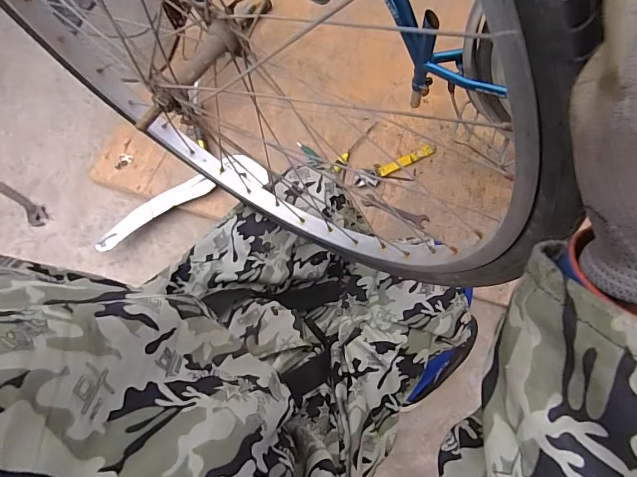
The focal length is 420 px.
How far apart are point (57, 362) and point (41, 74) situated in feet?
4.54

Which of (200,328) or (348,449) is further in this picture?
(348,449)

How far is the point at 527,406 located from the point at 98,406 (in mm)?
193

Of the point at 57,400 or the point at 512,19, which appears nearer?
the point at 512,19

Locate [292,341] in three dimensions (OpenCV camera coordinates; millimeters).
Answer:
(-25, 119, 492)

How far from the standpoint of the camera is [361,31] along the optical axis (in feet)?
4.11

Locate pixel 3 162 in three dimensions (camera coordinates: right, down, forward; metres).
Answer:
(-0.828, -0.203, 1.247)

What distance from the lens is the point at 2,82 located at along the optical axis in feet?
4.33

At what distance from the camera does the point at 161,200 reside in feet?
3.66

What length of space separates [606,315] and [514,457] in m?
0.08

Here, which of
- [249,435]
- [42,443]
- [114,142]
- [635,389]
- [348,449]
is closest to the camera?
[635,389]

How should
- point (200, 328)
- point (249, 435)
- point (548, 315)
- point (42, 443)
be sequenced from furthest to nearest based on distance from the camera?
1. point (200, 328)
2. point (249, 435)
3. point (42, 443)
4. point (548, 315)

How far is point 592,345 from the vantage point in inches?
5.03

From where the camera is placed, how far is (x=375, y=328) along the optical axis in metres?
0.54

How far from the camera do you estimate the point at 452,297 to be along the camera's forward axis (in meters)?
0.53

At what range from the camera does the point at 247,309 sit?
1.742 feet

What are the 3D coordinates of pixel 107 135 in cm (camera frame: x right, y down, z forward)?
(-54.8, -27.4, 120.8)

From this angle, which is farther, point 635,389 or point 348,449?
point 348,449

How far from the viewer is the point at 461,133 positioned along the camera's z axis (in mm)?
1087

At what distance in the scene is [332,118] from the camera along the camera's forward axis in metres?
1.18

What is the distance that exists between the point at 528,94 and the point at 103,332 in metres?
0.23

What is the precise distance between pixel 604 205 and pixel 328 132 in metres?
1.08

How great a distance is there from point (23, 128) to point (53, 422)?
133.8 centimetres
